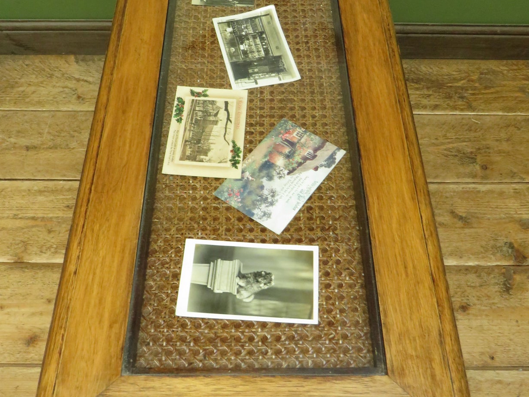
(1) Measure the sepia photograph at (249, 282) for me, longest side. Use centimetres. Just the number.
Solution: 14.4
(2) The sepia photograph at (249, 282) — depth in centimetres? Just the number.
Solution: 72.8
